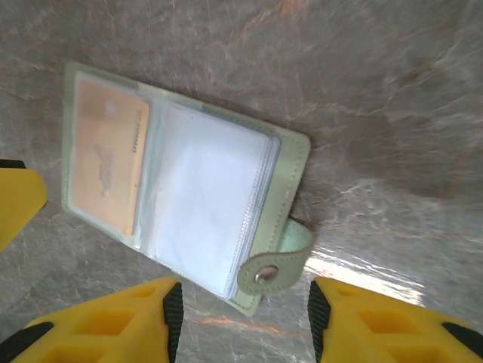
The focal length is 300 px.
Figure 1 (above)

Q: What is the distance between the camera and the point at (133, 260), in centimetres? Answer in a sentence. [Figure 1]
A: The picture puts the point at (133, 260) at a depth of 20.3 centimeters.
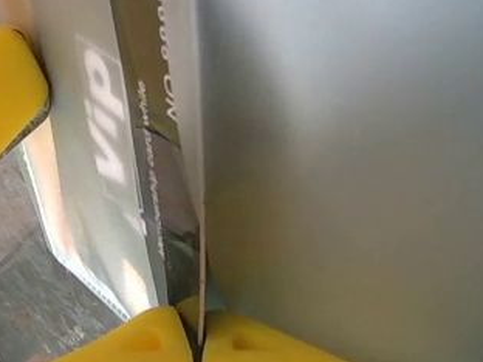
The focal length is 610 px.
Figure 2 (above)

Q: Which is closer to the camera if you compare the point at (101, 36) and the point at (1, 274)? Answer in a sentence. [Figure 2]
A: The nearer to the camera, of the point at (101, 36) and the point at (1, 274), is the point at (101, 36).
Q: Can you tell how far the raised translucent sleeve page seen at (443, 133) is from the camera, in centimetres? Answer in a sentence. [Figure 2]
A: The estimated depth of the raised translucent sleeve page seen at (443, 133) from the camera is 6.2 centimeters.
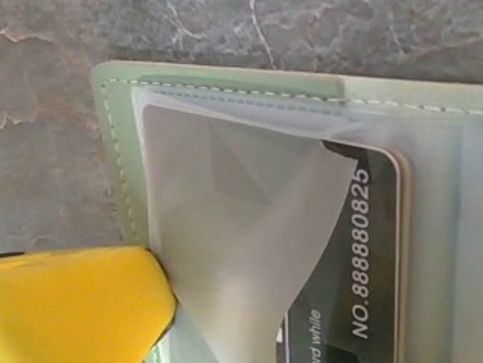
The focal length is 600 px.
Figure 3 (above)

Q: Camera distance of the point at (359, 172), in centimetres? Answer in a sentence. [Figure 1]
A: The range from the camera to the point at (359, 172) is 12.9 centimeters.
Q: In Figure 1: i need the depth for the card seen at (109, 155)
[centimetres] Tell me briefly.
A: The depth of the card seen at (109, 155) is 18.1 centimeters.
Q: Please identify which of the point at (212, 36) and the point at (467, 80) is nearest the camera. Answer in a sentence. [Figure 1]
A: Looking at the point at (212, 36) and the point at (467, 80), the camera sits closer to the point at (467, 80).
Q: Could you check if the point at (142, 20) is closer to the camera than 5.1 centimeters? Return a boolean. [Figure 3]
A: false
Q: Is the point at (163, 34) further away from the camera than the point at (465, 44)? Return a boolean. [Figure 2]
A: true
